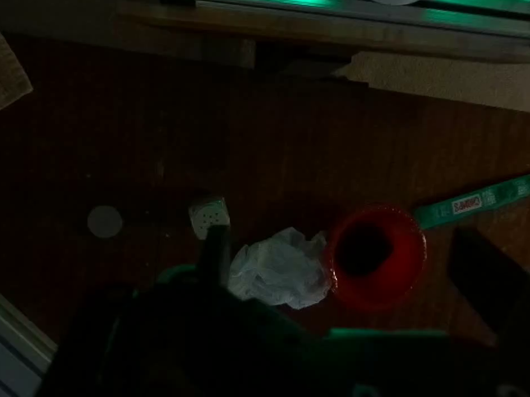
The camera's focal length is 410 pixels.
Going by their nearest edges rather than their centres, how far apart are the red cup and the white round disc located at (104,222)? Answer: 269 mm.
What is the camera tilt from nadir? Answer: 12 degrees.
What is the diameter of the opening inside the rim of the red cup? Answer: 134 mm.
